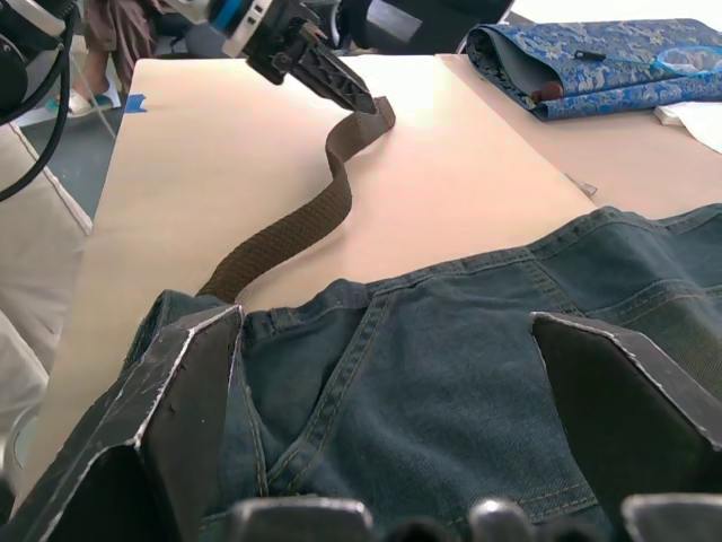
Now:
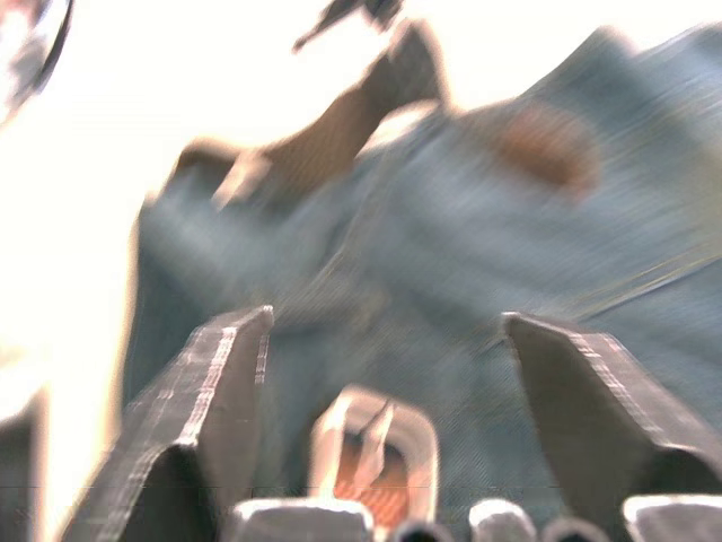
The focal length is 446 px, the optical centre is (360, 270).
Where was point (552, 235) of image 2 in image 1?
hidden
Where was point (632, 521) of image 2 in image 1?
on the gripper
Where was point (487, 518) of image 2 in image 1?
on the gripper
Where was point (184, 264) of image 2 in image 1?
hidden
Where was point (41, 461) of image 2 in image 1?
out of view
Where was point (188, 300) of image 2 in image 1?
hidden
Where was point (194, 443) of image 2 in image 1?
on the gripper
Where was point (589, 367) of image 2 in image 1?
on the gripper
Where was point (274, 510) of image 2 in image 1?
on the gripper
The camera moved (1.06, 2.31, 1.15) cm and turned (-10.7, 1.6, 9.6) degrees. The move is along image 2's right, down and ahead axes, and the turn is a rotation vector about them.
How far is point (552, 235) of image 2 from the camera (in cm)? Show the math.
In image 1: hidden, so can't triangulate
Depth ≈ 22.0 cm
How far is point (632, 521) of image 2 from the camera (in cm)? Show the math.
In image 1: it moves with the camera, so can't triangulate
Depth ≈ 5.3 cm
